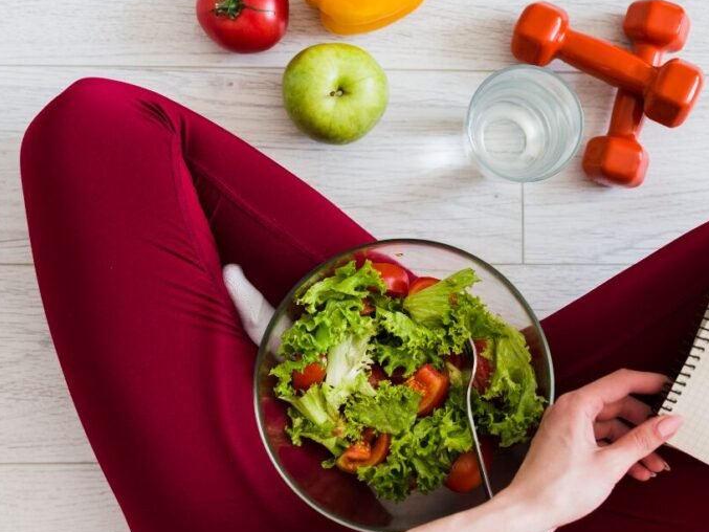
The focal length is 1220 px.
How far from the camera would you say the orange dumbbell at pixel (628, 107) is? Around 999 millimetres.
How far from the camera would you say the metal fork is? Around 791 millimetres.
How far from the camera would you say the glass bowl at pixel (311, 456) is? Around 802 millimetres.
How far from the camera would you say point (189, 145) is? Around 912 millimetres.
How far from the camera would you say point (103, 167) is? Around 870 millimetres.
